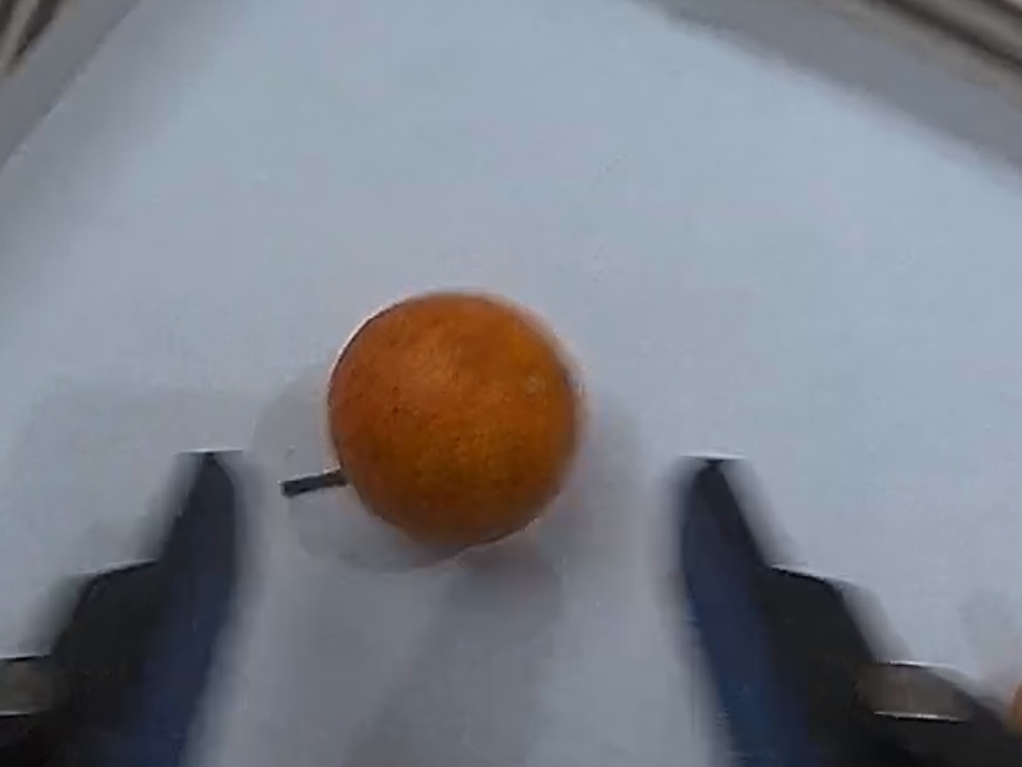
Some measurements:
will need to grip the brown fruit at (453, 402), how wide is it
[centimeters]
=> 3.0 centimeters
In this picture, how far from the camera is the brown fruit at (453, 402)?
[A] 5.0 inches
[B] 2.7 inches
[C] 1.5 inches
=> A
